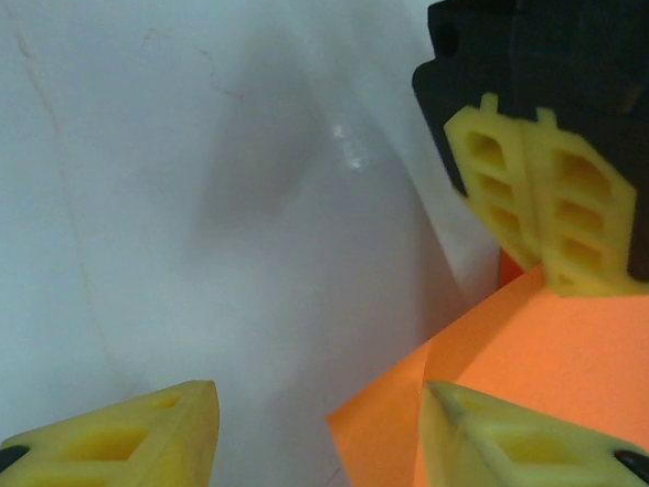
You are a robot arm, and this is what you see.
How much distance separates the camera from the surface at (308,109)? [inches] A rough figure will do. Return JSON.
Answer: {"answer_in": 6}
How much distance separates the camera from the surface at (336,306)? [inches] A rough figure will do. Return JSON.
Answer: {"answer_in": 5}
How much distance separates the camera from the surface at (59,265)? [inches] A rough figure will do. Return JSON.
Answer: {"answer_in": 4}
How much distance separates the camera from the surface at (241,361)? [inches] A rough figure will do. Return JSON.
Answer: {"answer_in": 4}
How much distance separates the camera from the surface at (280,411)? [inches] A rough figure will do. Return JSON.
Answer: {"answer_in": 4}
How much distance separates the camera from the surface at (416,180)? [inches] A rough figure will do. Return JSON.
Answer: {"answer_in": 6}
